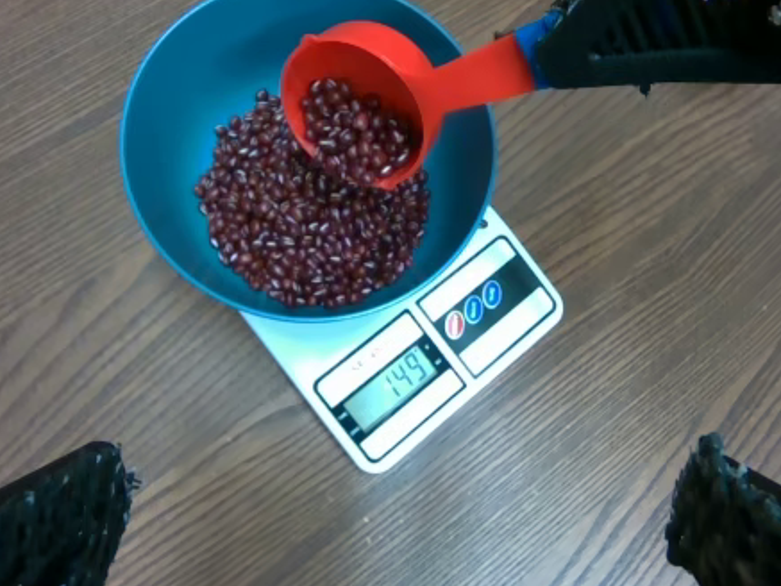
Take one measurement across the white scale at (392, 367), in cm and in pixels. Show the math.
Physical span ≈ 15.2 cm
Edge pixels: (305, 399), (516, 240)
Span in the image = sqrt((516 - 305)^2 + (399 - 240)^2) = 264 px
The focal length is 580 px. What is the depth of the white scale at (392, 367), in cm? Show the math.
Depth = focal length * physical span / span in the image = 580 * 15.2 / 264 = 33.4 cm
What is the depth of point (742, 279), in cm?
38.2
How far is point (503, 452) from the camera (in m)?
0.337
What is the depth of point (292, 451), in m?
0.324
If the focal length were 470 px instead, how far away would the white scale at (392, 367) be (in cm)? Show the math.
Depth = focal length * physical span / span in the image = 470 * 15.2 / 264 = 27.1 cm
